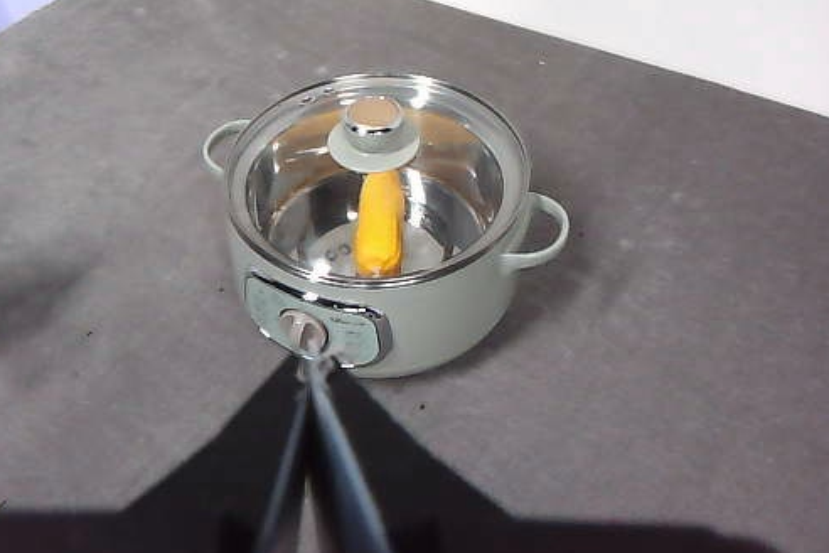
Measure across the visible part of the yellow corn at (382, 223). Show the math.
Physical size ~ 3.6 cm
Edge pixels: (358, 222), (402, 224)
Size in the image = sqrt((402 - 358)**2 + (224 - 222)**2) = 44 px
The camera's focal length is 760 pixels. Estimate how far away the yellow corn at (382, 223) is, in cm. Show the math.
Depth = focal length * physical size / size in the image = 760 * 3.6 / 44 = 62.2 cm
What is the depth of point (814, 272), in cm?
66.2
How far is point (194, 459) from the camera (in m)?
0.090
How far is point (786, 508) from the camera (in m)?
0.530
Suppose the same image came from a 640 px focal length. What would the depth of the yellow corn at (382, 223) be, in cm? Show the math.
Depth = focal length * physical size / size in the image = 640 * 3.6 / 44 = 52.4 cm
